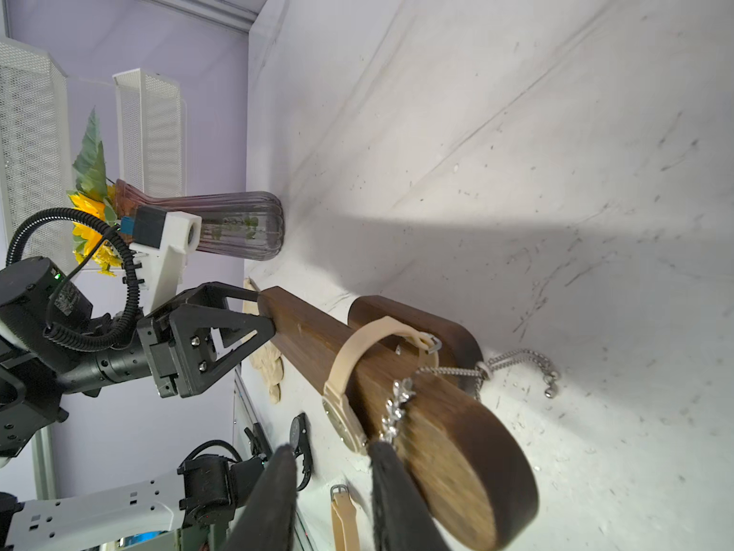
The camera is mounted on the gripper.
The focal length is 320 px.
**Question:** What's the horizontal offset of the beige watch at (381, 328) from the tool tip in this view?
a) right by 2.6 cm
b) left by 2.6 cm
**Answer:** a

**Question:** Identify whether the wooden stand at (460, 453) is left or right of the gripper in the image.
a) left
b) right
**Answer:** b

**Question:** How far forward must the end effector still travel before its fingertips draw level with the wooden stand at (460, 453)? [cm]
**Answer:** 0.9 cm

